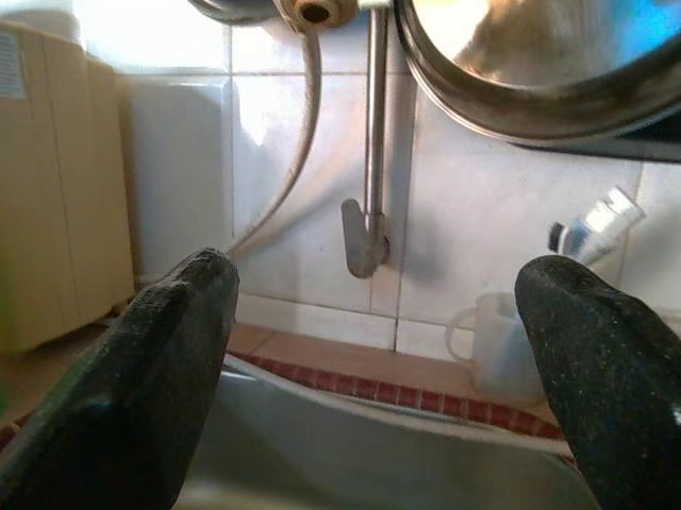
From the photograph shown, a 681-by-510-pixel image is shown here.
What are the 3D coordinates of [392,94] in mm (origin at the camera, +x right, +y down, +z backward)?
(48, -140, -391)

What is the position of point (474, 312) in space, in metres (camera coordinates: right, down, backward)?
(0.129, 0.062, -0.414)

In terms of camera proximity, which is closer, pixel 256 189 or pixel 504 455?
pixel 504 455

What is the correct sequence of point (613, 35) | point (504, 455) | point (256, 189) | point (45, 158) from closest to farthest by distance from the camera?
1. point (613, 35)
2. point (504, 455)
3. point (45, 158)
4. point (256, 189)

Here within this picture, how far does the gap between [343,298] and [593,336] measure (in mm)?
383

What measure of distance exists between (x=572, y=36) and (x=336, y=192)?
231mm

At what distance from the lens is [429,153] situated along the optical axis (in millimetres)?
395

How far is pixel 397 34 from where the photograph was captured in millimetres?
375

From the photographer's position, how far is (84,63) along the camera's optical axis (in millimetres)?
398

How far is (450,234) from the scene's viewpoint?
1.329ft

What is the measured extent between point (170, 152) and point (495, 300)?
37.1 centimetres

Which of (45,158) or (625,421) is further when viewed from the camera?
(45,158)

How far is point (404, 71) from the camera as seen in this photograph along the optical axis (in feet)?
1.257

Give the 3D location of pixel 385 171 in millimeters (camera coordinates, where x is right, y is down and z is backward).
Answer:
(44, -73, -410)

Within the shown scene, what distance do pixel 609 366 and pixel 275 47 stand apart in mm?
427

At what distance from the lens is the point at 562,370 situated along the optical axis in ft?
0.270

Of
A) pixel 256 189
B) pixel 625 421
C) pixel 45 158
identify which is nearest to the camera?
pixel 625 421

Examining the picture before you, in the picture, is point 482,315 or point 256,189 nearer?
point 482,315

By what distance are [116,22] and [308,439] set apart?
1.563 ft

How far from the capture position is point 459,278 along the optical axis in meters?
0.411

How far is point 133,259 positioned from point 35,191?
167 mm

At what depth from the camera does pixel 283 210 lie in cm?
45.1

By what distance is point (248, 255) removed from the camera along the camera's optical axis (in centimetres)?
47.4
